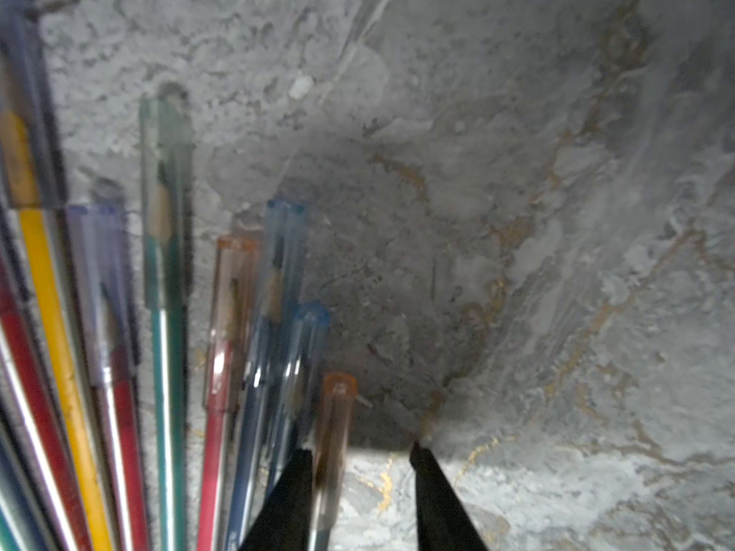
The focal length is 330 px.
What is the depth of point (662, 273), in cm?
8.8
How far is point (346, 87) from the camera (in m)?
0.080
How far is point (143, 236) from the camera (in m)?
0.089
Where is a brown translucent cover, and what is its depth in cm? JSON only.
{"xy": [338, 397], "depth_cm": 9.7}
